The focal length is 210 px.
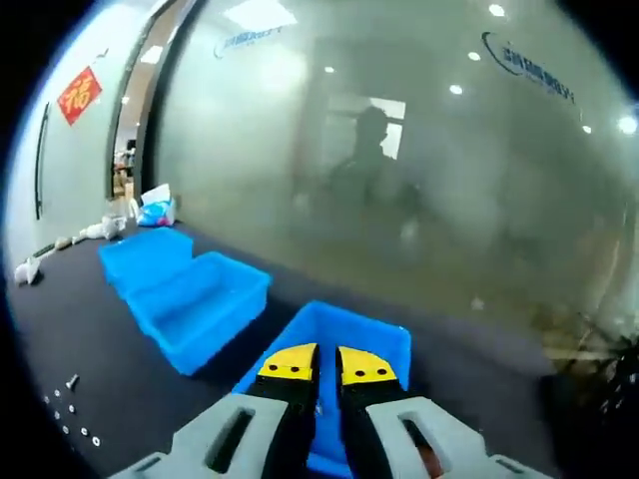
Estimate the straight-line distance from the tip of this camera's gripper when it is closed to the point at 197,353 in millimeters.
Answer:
148

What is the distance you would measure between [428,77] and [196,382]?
0.506 m

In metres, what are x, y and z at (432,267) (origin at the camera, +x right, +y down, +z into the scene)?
(0.175, 0.037, 0.327)

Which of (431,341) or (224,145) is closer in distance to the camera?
(431,341)

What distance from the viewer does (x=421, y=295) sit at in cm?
34.7

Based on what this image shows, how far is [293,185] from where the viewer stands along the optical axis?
37.5cm

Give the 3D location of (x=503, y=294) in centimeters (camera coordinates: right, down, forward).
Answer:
(32.1, 9.0, 28.4)

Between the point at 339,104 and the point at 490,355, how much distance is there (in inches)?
18.97

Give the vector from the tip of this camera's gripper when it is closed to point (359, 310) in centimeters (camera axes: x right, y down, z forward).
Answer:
(3.7, 4.7, 19.2)

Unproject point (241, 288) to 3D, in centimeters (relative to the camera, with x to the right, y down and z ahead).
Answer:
(-12.7, 6.2, 28.1)

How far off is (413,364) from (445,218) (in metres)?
0.221

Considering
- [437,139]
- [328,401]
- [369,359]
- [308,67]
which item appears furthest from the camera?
[308,67]

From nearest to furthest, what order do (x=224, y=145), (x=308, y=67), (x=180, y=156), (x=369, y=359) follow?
(x=369, y=359) → (x=308, y=67) → (x=224, y=145) → (x=180, y=156)

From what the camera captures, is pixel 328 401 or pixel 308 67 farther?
pixel 308 67

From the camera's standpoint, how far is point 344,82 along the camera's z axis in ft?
0.922

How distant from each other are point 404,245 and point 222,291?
0.298 m

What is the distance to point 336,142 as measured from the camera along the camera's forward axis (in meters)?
0.322

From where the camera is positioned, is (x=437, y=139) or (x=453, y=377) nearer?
(x=453, y=377)

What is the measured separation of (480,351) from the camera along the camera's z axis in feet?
0.781

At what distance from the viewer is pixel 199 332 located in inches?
6.12

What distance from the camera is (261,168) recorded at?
0.389 m

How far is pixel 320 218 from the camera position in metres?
0.375

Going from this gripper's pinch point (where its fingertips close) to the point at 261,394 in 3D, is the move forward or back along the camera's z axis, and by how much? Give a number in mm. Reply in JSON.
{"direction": "back", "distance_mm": 67}

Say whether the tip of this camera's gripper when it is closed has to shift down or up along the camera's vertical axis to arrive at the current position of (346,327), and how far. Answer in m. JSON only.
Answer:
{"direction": "down", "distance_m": 0.036}

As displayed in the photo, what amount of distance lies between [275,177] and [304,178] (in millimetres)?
63

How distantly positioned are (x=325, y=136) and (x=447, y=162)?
8.02 inches

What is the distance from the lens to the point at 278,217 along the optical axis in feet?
1.336
